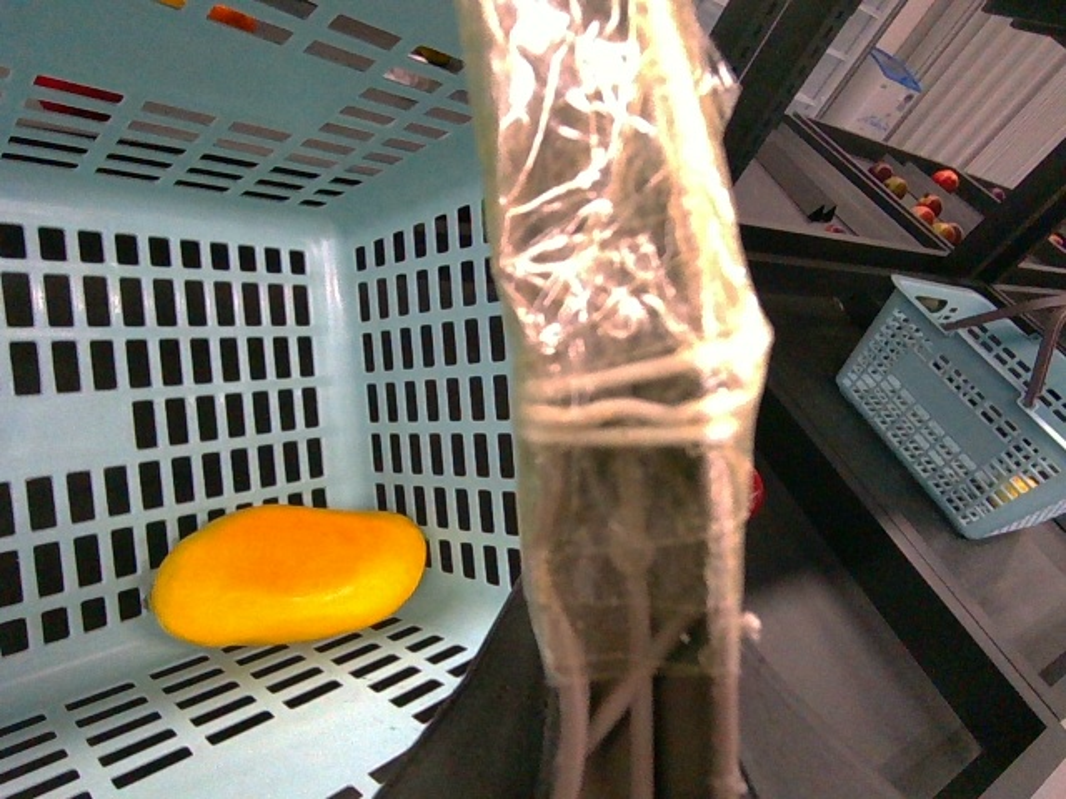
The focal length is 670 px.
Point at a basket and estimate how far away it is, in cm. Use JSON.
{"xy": [938, 392], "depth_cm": 93.9}
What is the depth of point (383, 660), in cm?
27.9
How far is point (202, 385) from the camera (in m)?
0.308
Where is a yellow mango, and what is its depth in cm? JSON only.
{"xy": [272, 573], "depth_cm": 28.6}
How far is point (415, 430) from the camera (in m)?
0.330
